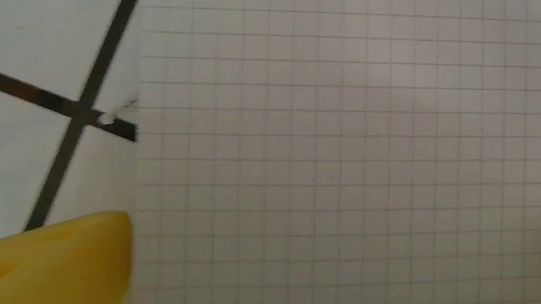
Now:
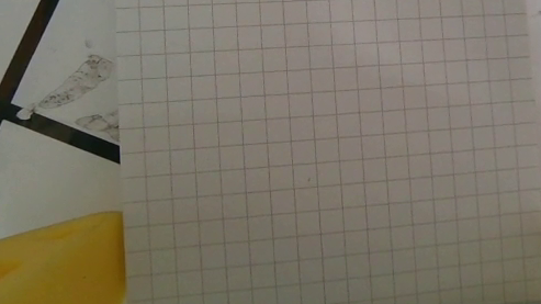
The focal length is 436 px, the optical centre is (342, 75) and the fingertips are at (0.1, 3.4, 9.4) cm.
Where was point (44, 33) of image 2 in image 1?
[120, 40]
